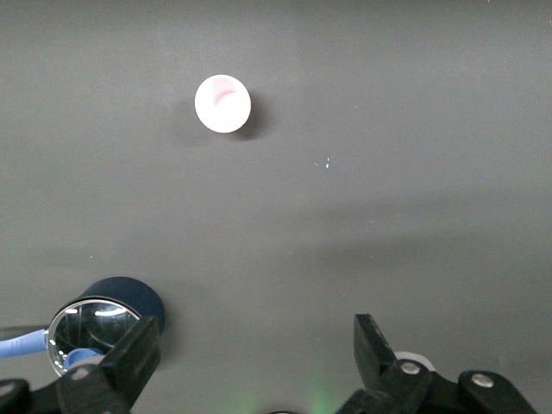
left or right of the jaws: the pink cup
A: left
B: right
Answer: A
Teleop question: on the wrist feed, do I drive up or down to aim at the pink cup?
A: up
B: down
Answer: A
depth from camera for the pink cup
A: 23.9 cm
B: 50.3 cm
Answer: B
